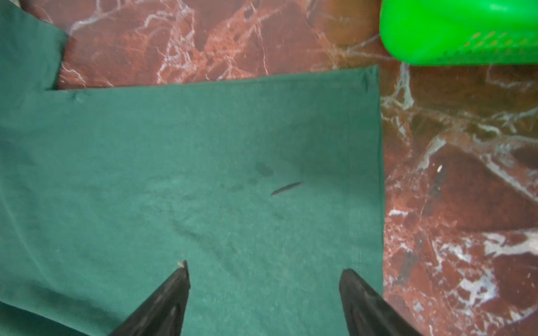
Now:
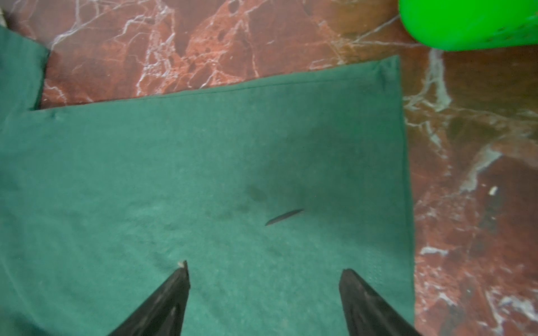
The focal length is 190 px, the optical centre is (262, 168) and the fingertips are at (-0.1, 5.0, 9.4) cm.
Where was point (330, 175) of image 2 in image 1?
[324, 155]
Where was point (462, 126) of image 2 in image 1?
[421, 121]
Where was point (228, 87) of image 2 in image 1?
[242, 80]
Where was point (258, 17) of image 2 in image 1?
[269, 24]
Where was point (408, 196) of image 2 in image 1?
[381, 173]
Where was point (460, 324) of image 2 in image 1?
[414, 265]
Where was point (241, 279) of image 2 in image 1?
[250, 239]
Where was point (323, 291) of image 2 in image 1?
[315, 245]
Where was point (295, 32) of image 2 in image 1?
[299, 40]
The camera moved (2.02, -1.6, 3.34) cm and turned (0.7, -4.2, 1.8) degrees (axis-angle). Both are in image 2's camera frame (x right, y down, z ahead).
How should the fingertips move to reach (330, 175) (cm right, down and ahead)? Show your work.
Match in image 1: (324, 155)
Lens distortion: small
Without the rotation = (324, 155) rotated by (-0.7, 4.2, -1.8) degrees = (339, 155)
Shift in y = 155 - 175 = -20 px
Pixels from centre = 155 - 168 = -13 px
Depth = (focal length · move down - pixels from centre · move ahead) / shift = (190 · (-1.6) - (-13) · 3.34) / (-20) = (-304 - (-43.42)) / (-20) = -260.58 / (-20) = 13.0 cm
Right of the camera = (x - centre x) · depth / focal length = (330 - 262) · 13.0 / 190 = 4.7 cm
Down from the camera = (y - centre y) · depth / focal length = (175 - 168) · 13.0 / 190 = 0.5 cm
Offset = (right, down, depth) - fingertips = (4.7, 0.5, 13.0) - (-0.1, 5.0, 9.4) = (4.8, -4.5, 3.6) cm
Would the fingertips close on that exact spot? no
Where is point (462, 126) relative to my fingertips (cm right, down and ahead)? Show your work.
Match in image 1: (421, 121)
Lens distortion: small
Without the rotation = (421, 121) rotated by (-0.7, 4.2, -1.8) degrees = (444, 115)
Shift in x = 444 - 462 = -18 px
Pixels from centre = 444 - 262 = 182 px
Depth = (focal length · move right - pixels from centre · move ahead) / shift = (190 · 2.02 - 182 · 3.34) / (-18) = (383.8 - 607.88) / (-18) = -224.08 / (-18) = 12.4 cm
Right of the camera ≈ 13.2 cm
Down from the camera ≈ -2.6 cm
Offset = (right, down, depth) - fingertips = (13.2, -2.6, 12.4) - (-0.1, 5.0, 9.4) = (13.3, -7.6, 3.0) cm
Would the fingertips close on that exact spot? no
